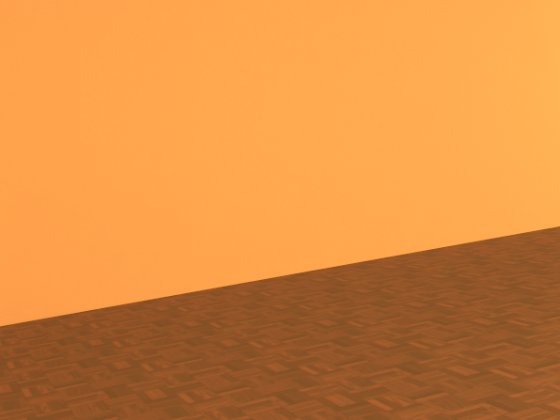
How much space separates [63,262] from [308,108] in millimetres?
1546

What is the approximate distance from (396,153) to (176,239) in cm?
139

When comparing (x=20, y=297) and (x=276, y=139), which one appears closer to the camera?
(x=20, y=297)

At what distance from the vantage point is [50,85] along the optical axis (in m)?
3.93

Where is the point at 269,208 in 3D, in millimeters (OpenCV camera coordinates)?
(-59, -11, 4453)

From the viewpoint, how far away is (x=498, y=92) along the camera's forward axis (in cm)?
507

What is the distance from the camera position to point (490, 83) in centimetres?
504

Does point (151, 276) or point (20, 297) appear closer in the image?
point (20, 297)

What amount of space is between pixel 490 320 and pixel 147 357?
4.14 ft

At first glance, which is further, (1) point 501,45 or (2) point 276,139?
(1) point 501,45

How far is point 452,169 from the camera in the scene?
4.95m

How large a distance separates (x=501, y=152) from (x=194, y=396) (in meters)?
3.11

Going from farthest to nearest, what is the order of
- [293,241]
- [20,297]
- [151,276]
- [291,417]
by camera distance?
[293,241] → [151,276] → [20,297] → [291,417]

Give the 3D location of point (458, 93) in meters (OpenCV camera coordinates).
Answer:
(1.04, -0.68, 4.94)

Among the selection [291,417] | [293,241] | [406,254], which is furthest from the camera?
[406,254]

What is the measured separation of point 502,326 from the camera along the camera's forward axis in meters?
3.06

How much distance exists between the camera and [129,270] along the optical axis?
4140 millimetres

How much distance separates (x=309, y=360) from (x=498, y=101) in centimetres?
277

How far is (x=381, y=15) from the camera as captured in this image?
4703mm

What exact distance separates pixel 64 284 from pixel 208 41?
143cm

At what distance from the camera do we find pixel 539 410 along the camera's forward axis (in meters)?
2.22

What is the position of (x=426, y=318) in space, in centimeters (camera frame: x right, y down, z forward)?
(55, 41, 327)

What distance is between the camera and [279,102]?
4.45 m
